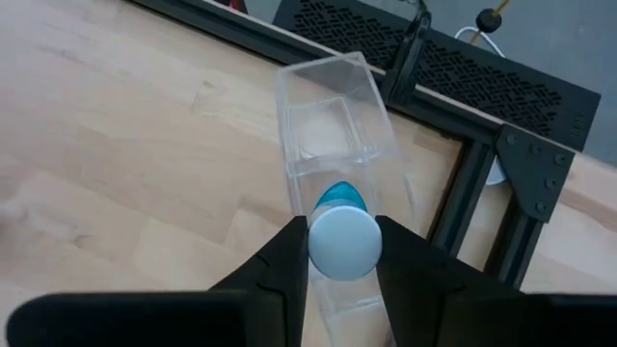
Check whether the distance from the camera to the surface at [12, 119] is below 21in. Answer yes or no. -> yes
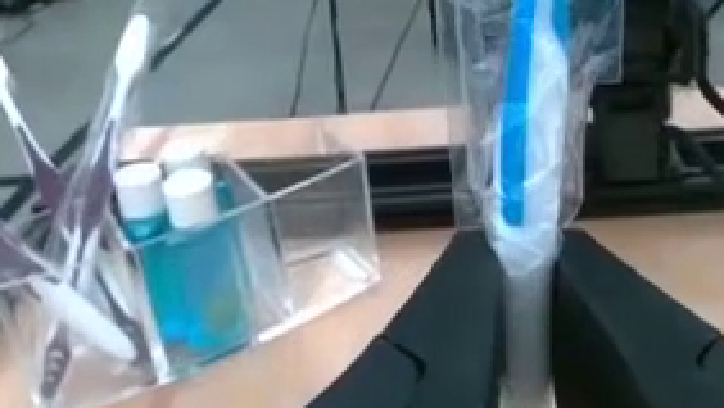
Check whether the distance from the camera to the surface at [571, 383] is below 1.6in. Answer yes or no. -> no
